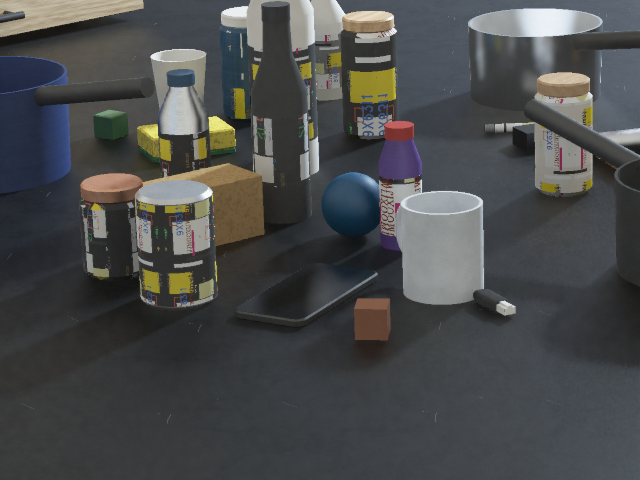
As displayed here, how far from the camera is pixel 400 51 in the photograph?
10.435 feet

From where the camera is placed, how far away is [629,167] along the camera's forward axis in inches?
88.83

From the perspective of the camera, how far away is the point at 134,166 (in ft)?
8.72

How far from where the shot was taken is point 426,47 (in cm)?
319.9

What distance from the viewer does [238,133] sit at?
278.6 cm

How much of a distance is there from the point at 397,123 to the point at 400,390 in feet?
1.43

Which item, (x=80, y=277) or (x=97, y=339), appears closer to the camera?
(x=97, y=339)

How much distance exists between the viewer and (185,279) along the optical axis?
2.16 m

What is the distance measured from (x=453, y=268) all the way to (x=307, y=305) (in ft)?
0.47

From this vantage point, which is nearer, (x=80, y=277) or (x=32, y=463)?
(x=32, y=463)

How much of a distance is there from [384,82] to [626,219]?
0.60 meters

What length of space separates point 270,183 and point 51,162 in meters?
0.32

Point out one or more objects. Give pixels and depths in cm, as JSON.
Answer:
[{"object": "plug", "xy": [493, 302], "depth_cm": 212.6}]

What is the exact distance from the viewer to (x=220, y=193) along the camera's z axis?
2343 mm

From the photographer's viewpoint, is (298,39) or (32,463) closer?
(32,463)

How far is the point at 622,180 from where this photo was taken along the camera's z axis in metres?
2.25

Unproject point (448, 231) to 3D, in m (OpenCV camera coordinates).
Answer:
(0.120, -0.008, 2.137)

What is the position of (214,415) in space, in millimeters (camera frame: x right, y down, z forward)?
(-88, 147, 1912)
